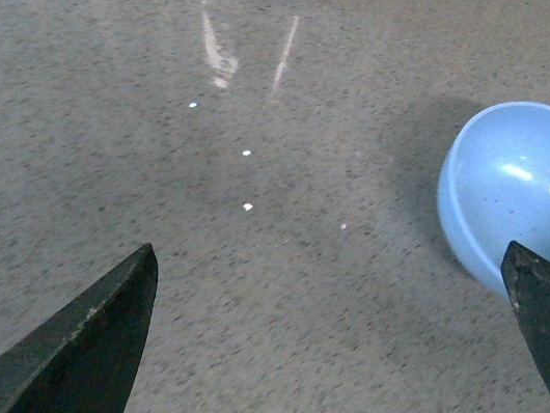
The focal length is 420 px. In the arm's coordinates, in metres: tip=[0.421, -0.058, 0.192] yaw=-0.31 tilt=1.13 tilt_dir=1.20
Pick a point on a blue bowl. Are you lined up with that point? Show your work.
Blue bowl: pixel (530, 174)
Going straight down, the gripper lands at: (256, 365)
Error right in the picture ≈ 0.186 m
Error up in the picture ≈ 0.127 m
Picture right, in the arm's axes = (cos(yaw), sin(yaw)) = (cos(-0.31), sin(-0.31)) = (0.952, -0.305)
Picture up, in the arm's axes = (-sin(yaw), cos(yaw)) = (0.305, 0.952)
Move = error right * picture right + error up * picture up = 0.186 * (0.952, -0.305) + 0.127 * (0.305, 0.952) = (0.216, 0.064) m
Goal = tip + move = (0.421, -0.058) + (0.216, 0.064) = (0.637, 0.006) m
Length of the move = sqrt(0.216^2 + 0.064^2) = 0.225 m
Lined up (within 0.02 m)? 0.225 >= 0.02, so no
